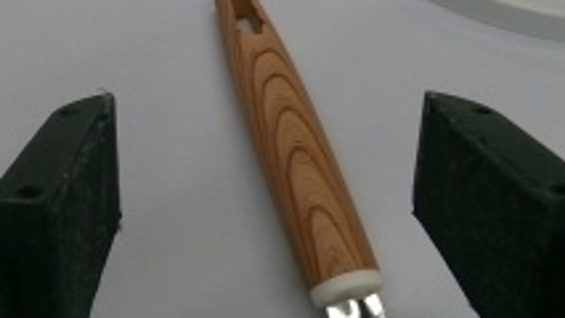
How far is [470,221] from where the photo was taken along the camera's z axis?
0.093 metres

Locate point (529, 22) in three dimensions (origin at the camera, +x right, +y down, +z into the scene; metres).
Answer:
(0.095, -0.054, 0.234)

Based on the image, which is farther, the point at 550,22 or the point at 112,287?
the point at 550,22

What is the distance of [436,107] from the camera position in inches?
3.95

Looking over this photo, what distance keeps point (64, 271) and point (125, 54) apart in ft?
0.491

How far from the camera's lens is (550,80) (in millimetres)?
228

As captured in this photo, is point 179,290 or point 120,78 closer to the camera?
point 179,290

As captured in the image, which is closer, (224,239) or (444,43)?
(224,239)

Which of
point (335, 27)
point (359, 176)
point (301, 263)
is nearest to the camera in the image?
point (301, 263)

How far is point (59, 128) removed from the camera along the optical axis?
8.5cm

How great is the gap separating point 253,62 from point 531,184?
0.128 m

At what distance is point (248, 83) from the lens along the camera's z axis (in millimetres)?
193

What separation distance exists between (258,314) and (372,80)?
9.6cm

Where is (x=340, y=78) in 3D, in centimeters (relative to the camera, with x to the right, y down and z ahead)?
(2.1, -3.0, 21.6)

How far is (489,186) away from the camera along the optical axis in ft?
0.287

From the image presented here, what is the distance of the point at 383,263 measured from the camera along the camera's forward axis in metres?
0.184

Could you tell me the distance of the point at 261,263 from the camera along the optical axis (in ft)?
0.585

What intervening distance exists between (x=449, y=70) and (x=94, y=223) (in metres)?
0.172

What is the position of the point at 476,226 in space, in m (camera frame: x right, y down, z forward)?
(0.028, 0.010, 0.092)

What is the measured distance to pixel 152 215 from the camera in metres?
0.181

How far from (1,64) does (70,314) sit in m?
0.156

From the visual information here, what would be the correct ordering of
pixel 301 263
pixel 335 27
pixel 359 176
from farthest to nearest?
pixel 335 27, pixel 359 176, pixel 301 263

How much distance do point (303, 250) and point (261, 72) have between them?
0.062 meters
